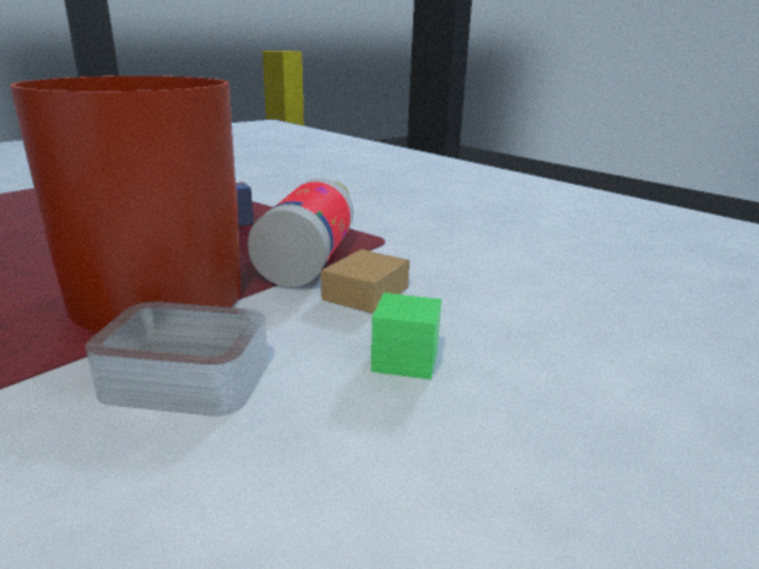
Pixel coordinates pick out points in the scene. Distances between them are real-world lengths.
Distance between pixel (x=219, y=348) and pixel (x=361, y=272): 11.0 centimetres
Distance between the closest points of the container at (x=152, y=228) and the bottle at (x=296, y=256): 0.7 centimetres
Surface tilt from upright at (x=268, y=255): 0°
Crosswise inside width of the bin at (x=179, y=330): 4.5 centimetres
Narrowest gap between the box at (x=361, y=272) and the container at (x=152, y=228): 5.4 centimetres
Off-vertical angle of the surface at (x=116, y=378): 0°
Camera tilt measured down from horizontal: 23°
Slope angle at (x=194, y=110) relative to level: 90°
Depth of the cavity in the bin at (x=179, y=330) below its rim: 2.0 centimetres
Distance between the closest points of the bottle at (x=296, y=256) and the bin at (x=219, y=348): 9.1 centimetres
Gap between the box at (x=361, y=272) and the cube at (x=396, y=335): 3.9 centimetres
